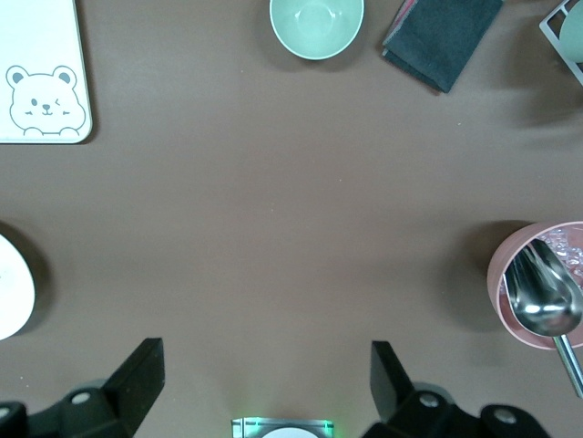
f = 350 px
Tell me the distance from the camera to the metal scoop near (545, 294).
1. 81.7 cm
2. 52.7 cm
2
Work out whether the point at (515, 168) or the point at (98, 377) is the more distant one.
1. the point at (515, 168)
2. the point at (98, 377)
2
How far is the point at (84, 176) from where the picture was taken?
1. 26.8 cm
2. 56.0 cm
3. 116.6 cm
2
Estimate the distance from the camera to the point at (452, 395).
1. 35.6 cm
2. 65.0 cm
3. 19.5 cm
2
